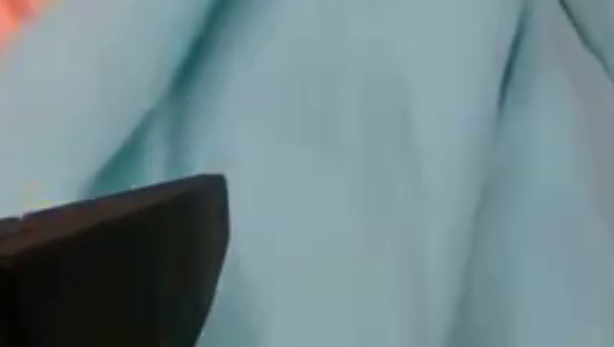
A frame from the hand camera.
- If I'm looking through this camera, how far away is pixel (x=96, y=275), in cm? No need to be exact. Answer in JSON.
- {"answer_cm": 8}
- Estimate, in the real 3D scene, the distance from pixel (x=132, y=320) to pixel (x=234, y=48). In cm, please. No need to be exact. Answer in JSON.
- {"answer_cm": 15}
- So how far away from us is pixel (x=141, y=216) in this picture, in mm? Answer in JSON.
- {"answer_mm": 88}
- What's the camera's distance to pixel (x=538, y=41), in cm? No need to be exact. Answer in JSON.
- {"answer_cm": 22}
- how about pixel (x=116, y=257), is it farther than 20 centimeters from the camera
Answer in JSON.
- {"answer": false}
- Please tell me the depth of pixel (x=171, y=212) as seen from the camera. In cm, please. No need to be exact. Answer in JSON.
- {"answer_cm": 10}
